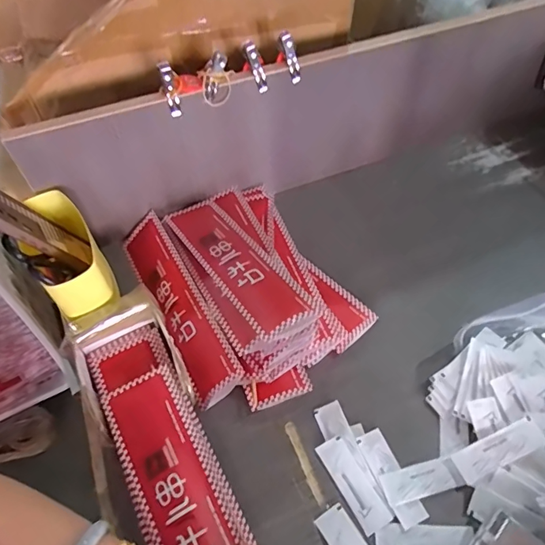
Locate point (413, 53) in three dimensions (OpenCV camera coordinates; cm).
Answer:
(18.7, -29.0, 59.1)

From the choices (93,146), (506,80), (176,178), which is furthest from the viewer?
(506,80)

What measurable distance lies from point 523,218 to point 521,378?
0.285m

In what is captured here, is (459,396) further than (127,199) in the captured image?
No

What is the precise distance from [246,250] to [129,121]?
20.5cm

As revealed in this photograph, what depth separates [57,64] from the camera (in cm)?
53.5

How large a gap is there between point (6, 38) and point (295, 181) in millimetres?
625

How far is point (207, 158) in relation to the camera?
0.604 meters

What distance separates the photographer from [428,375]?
1.701 ft

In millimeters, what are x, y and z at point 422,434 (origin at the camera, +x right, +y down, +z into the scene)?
(161, 174, 479)

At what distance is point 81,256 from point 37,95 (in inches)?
8.08

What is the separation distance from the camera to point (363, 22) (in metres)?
0.875

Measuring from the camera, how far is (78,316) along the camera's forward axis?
0.508m

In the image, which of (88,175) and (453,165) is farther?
(453,165)

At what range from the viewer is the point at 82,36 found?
0.526 metres

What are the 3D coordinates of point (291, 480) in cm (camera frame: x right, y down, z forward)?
(1.9, 21.5, 46.1)

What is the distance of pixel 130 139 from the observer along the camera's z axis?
0.543 metres

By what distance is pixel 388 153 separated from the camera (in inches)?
28.26

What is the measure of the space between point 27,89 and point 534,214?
0.712m

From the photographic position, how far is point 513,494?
0.433m

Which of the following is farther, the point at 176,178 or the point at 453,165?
the point at 453,165

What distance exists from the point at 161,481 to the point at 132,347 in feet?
0.531

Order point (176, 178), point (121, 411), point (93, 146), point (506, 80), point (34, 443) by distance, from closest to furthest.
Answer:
point (121, 411) → point (93, 146) → point (176, 178) → point (506, 80) → point (34, 443)
